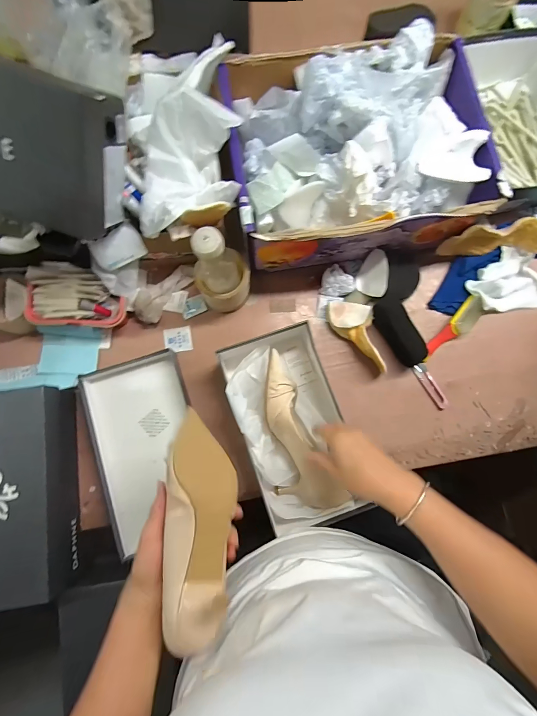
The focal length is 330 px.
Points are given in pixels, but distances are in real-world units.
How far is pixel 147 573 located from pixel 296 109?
67.9 centimetres

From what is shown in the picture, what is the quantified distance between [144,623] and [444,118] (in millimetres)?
806

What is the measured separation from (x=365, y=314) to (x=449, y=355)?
17.6cm

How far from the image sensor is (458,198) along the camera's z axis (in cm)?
55.0

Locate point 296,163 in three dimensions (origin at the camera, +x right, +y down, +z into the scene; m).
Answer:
(0.048, -0.331, 0.563)

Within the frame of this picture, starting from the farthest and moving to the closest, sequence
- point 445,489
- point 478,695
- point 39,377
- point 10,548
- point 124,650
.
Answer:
point 445,489 → point 39,377 → point 10,548 → point 124,650 → point 478,695

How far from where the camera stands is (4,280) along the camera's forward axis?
0.58m

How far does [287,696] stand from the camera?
0.21m

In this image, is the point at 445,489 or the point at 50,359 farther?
the point at 445,489

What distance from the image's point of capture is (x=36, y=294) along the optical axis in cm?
56.3

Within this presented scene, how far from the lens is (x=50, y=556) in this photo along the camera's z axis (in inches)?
18.17

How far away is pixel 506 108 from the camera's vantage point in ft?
2.16

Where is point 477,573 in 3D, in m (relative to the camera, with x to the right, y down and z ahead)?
(0.204, 0.210, 0.322)

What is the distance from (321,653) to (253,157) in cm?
65.7

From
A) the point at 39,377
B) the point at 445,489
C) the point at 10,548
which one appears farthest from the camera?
the point at 445,489

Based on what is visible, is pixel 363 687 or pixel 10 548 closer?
pixel 363 687

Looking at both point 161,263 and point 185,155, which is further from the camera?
point 161,263

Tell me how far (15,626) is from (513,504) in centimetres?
183.5

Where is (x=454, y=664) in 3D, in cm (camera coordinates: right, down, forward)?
(11.7, 19.3, 20.8)

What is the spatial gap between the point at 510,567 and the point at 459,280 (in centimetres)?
47.3

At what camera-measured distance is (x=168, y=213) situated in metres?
0.46

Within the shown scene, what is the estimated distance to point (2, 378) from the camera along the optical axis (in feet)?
1.90

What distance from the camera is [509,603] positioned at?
1.000 ft
